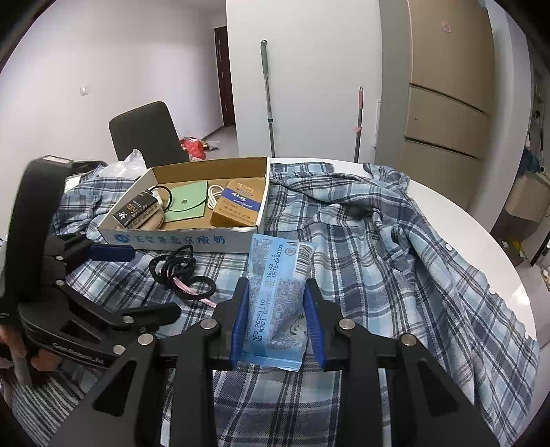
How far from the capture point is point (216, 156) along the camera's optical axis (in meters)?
2.576

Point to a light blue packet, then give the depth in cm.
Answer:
[279,297], 10.2 cm

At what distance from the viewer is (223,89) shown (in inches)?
128.78

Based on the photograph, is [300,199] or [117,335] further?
[300,199]

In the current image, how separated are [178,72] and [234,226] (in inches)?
121.06

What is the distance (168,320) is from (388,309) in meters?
0.186

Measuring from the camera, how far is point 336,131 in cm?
119.9

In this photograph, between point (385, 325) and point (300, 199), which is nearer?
point (385, 325)

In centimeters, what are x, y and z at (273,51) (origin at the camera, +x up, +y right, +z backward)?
(106.5, -0.4, -92.8)

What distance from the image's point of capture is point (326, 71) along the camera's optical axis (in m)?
0.963

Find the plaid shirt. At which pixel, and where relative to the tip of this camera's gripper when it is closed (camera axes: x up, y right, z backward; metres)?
(361,248), offset (0.015, 0.101, -0.101)

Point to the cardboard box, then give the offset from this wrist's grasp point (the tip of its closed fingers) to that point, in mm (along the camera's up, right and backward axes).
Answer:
[193,237], offset (28, -89, -90)

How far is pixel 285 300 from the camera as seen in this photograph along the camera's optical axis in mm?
102

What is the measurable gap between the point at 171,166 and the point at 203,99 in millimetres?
3348

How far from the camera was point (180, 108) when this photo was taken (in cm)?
235.4

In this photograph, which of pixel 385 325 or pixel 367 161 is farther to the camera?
pixel 367 161

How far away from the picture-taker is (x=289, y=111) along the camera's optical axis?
1170 mm

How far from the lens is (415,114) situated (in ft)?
2.087

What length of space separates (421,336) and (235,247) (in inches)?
8.04

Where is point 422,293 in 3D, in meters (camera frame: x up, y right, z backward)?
(-0.066, 0.154, -0.171)
